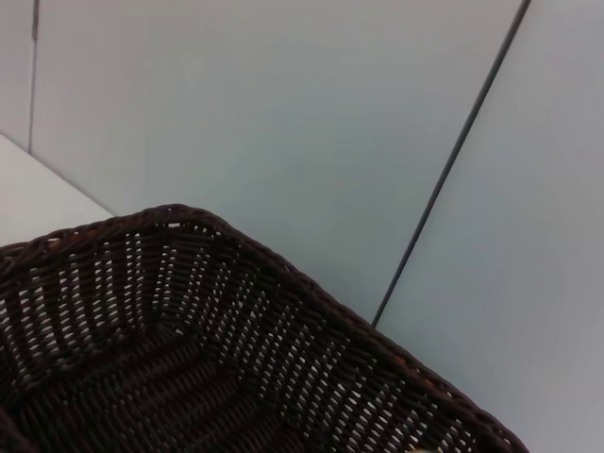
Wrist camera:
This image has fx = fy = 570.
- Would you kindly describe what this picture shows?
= A dark brown woven basket is seen up close at the bottom left, in front of pale, plain panels with a dark diagonal line or gap between them.
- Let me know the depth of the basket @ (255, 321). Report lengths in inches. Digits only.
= 15.3
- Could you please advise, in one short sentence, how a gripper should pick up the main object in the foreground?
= Grip it gently but firmly by its thick rim, taking care not to crush the weave.
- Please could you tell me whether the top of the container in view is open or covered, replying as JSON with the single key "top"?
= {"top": "open"}
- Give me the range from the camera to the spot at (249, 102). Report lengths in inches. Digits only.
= 16.2
